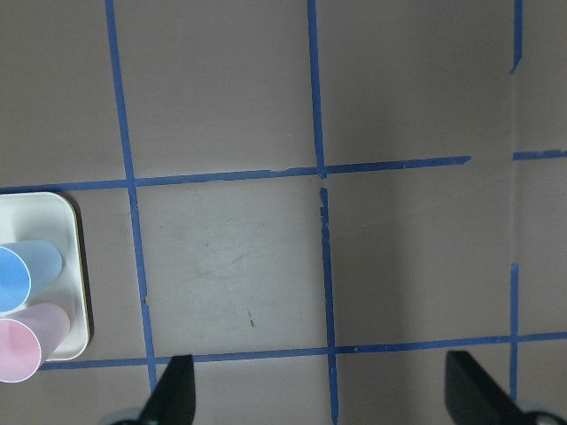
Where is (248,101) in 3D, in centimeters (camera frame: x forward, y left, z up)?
(49.9, 4.5, 13.7)

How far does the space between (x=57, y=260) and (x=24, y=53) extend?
255 millimetres

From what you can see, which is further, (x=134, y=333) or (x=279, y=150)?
(x=134, y=333)

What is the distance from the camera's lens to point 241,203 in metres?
0.517

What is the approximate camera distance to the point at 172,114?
50.2 cm

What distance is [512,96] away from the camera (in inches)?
19.57

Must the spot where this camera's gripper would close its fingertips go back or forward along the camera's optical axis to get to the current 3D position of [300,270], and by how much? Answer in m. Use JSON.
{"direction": "forward", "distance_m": 0.368}

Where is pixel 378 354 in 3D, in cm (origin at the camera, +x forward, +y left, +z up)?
(54.4, -12.3, -18.6)

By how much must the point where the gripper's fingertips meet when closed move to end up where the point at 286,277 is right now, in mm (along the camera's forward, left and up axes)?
(370, 12, -24)

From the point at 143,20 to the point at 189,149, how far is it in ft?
0.520

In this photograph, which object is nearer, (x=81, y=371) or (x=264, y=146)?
(x=264, y=146)

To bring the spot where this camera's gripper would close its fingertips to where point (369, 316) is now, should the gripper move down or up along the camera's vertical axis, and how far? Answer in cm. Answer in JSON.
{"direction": "down", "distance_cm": 7.6}

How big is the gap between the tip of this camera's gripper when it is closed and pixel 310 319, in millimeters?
386

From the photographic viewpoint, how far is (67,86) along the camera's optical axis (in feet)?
1.634

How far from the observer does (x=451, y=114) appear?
0.500 m

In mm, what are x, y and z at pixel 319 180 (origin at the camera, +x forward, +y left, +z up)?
(512, -42, 42)

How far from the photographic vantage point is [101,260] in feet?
1.734

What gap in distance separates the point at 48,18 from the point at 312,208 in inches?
15.37

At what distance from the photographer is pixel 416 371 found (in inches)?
21.51

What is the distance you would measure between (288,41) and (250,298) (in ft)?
1.061

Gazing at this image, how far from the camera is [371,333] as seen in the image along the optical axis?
540 millimetres

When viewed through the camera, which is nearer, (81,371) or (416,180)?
(416,180)

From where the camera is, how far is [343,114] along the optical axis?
501 mm

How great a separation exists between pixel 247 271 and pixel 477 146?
1.072 ft

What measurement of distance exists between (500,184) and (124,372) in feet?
1.787
